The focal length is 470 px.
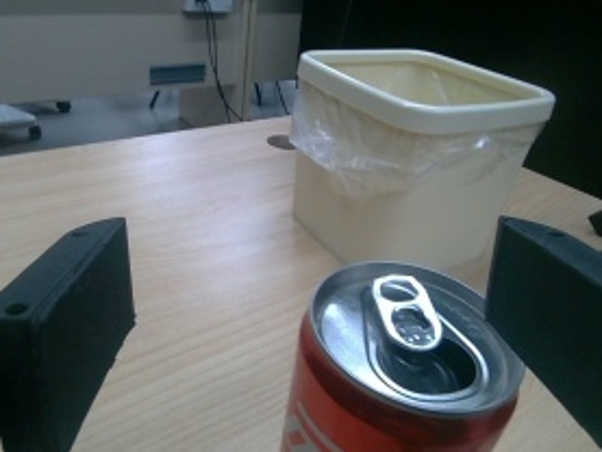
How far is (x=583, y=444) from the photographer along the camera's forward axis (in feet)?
0.924

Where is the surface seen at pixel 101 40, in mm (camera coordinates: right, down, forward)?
(-632, -588, 1429)

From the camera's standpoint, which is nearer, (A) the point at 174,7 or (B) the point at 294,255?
(B) the point at 294,255

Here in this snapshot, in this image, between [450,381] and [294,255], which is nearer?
[450,381]

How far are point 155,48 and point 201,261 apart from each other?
138.4 centimetres

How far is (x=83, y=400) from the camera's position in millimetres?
74

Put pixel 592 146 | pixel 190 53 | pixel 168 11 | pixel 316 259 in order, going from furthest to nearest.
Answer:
pixel 190 53 > pixel 168 11 > pixel 592 146 > pixel 316 259

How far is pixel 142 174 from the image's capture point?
49.2 cm

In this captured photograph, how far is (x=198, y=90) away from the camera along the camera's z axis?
2.053m

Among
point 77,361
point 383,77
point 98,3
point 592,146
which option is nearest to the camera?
point 77,361

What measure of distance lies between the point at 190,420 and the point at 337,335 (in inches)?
6.38

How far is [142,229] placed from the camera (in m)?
0.408

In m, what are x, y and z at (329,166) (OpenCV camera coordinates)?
(0.020, -0.043, 0.345)

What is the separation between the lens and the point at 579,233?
505 mm

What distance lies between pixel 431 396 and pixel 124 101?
8.535ft

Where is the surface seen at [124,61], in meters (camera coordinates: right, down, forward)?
(-0.584, -0.545, 1.509)

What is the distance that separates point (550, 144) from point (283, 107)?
4.778ft

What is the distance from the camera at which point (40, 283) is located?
6.7 centimetres

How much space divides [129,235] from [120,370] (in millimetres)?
149

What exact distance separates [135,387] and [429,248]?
0.788 feet

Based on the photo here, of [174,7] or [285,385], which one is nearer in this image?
[285,385]

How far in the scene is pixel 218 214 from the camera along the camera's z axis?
0.447 meters

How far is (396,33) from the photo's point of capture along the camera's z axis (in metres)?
1.440
